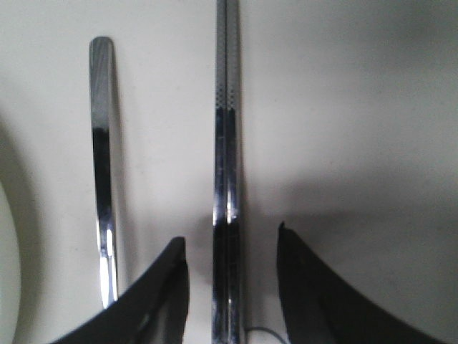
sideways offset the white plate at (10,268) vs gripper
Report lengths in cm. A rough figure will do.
Roughly 9 centimeters left.
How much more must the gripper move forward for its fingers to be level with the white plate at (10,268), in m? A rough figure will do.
Around 0.02 meters forward.
